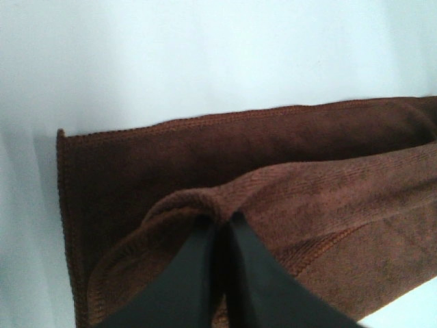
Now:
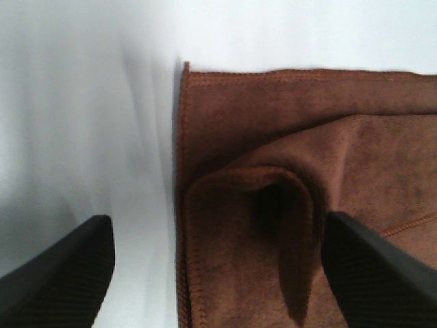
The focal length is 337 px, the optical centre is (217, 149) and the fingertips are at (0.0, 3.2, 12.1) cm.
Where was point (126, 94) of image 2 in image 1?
[8, 165]
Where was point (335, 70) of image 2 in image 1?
[223, 113]
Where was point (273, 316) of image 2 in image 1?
out of view
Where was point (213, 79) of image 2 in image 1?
[95, 139]
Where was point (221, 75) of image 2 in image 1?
[105, 134]
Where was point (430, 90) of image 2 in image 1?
[321, 118]
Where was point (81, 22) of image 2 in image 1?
out of view
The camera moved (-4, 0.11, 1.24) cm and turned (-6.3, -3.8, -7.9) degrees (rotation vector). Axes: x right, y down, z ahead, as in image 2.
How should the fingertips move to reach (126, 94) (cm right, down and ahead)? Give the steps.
Same point in image 1: (8, 165)
Lens distortion: small
Without the rotation = (8, 165) rotated by (6.3, 3.8, 7.9) degrees = (39, 102)
Disparity in x = 39 - 126 = -87 px
Pixels from centre = 39 - 217 = -178 px
Depth = (focal length * move right - pixels from centre * move ahead) / disparity = (337 * (-4) - (-178) * 1.24) / (-87) = (-1348 - (-220.72)) / (-87) = -1127.28 / (-87) = 13.0 cm
Right of the camera = (x - centre x) * depth / focal length = (126 - 217) * 13.0 / 337 = -3.5 cm
Down from the camera = (y - centre y) * depth / focal length = (94 - 149) * 13.0 / 337 = -2.1 cm
Offset = (right, down, depth) - fingertips = (-3.5, -2.1, 13.0) - (0.0, 3.2, 12.1) = (-3.5, -5.3, 0.9) cm
Is that point where the fingertips would close? no
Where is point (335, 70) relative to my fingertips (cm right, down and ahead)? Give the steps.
Same point in image 1: (223, 113)
Lens distortion: small
Without the rotation = (223, 113) rotated by (6.3, 3.8, 7.9) degrees = (253, 78)
Disparity in x = 253 - 335 = -82 px
Pixels from centre = 253 - 217 = 36 px
Depth = (focal length * move right - pixels from centre * move ahead) / disparity = (337 * (-4) - 36 * 1.24) / (-82) = (-1348 - 44.64) / (-82) = -1392.64 / (-82) = 17.0 cm
Right of the camera = (x - centre x) * depth / focal length = (335 - 217) * 17.0 / 337 = 6.0 cm
Down from the camera = (y - centre y) * depth / focal length = (70 - 149) * 17.0 / 337 = -4.0 cm
Offset = (right, down, depth) - fingertips = (6.0, -4.0, 17.0) - (0.0, 3.2, 12.1) = (6.0, -7.2, 4.9) cm
Is that point where the fingertips would close? no
